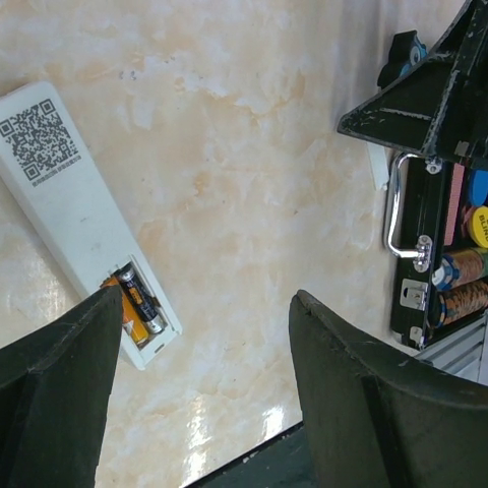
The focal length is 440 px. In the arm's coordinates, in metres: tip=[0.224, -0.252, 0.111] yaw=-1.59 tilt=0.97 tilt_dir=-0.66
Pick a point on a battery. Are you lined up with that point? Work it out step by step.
Battery: pixel (142, 302)
Spot straight below the gripper: (93, 266)
Gap right in the image: about 0.029 m
Gap up in the image: about -0.023 m
Image right, in the arm's axes = (cos(yaw), sin(yaw)) = (cos(-1.59), sin(-1.59)) = (-0.019, -1.000)
Image up, in the arm's axes = (-sin(yaw), cos(yaw)) = (1.000, -0.019)
Move = gap right * image right + gap up * image up = 0.029 * (-0.019, -1.000) + (-0.023) * (1.000, -0.019) = (-0.024, -0.029) m
Goal = tip + move = (0.224, -0.252) + (-0.024, -0.029) = (0.200, -0.281) m
Distance to move = sqrt((-0.024)^2 + (-0.029)^2) = 0.038 m
Lined up (within 0.02 m)? 0.038 >= 0.02, so no
